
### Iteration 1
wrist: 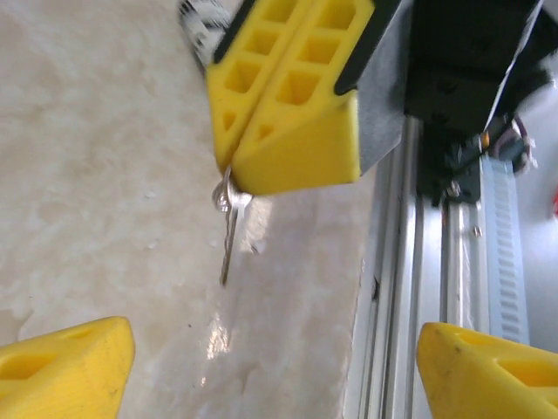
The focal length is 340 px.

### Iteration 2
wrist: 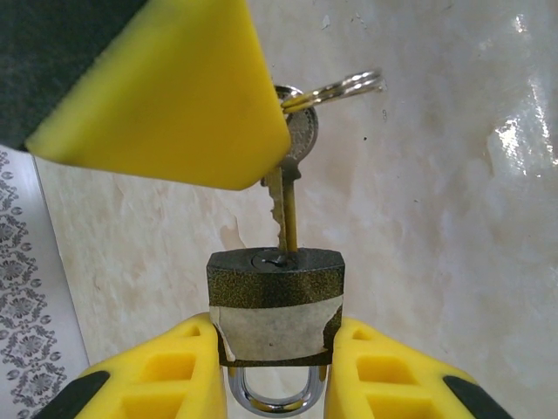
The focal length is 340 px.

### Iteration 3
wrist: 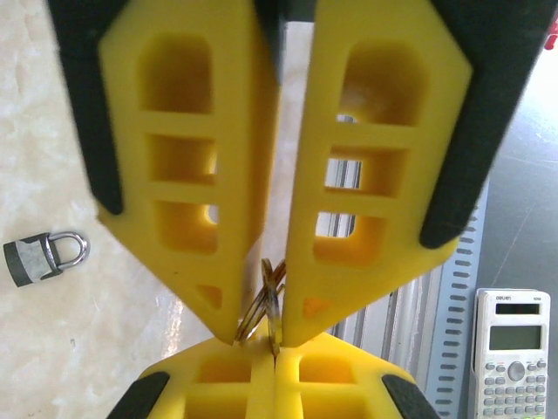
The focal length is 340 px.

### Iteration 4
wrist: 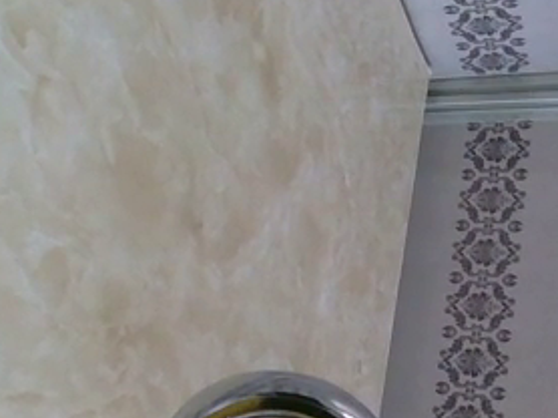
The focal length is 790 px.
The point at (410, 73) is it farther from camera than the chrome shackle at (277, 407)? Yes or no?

yes

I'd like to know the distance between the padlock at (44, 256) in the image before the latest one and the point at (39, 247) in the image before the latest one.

0.7 cm

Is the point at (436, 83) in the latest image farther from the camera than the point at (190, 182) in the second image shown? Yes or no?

yes

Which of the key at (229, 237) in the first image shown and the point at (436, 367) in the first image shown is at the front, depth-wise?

the point at (436, 367) in the first image shown

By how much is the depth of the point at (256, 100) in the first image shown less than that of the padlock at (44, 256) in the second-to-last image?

14.6 cm

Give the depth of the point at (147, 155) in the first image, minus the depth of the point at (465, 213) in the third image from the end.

17.2 cm

